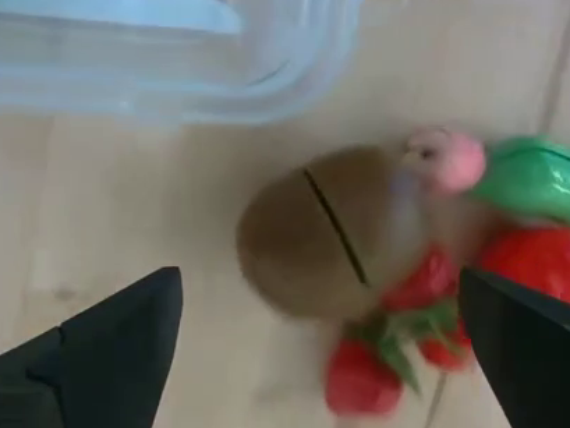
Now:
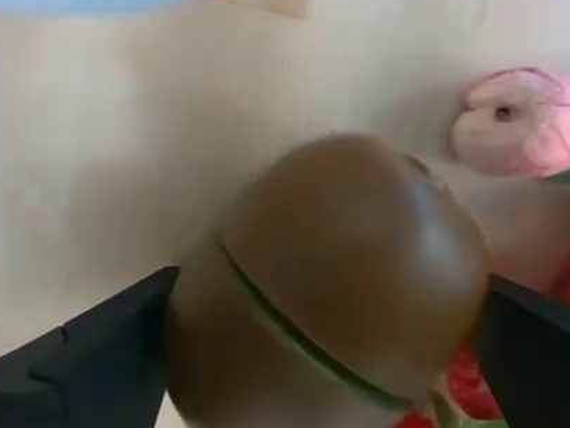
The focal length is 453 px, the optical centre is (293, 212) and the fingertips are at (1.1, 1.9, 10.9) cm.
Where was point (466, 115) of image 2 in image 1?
[407, 154]
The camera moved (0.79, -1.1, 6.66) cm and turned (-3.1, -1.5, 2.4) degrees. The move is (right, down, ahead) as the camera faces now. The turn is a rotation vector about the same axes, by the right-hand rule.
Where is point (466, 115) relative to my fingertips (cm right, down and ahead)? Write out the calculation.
Match in image 1: (407, 154)
Lens distortion: small
With the camera's turn undone = (407, 154) rotated by (3.1, 1.5, -2.4) degrees = (418, 123)
Parallax in x = 418 - 466 = -48 px
Pixels from centre = 418 - 293 = 125 px
Depth = (focal length × move right - pixels from centre × move ahead) / parallax = (453 × 0.79 - 125 × 6.66) / (-48) = (357.87 - 832.5) / (-48) = -474.63 / (-48) = 9.9 cm
Right of the camera = (x - centre x) × depth / focal length = (466 - 293) × 9.9 / 453 = 3.8 cm
Down from the camera = (y - centre y) × depth / focal length = (115 - 212) × 9.9 / 453 = -2.1 cm
Offset = (right, down, depth) - fingertips = (3.8, -2.1, 9.9) - (1.1, 1.9, 10.9) = (2.7, -4.0, -1.0) cm
Is that point where the fingertips would close? no
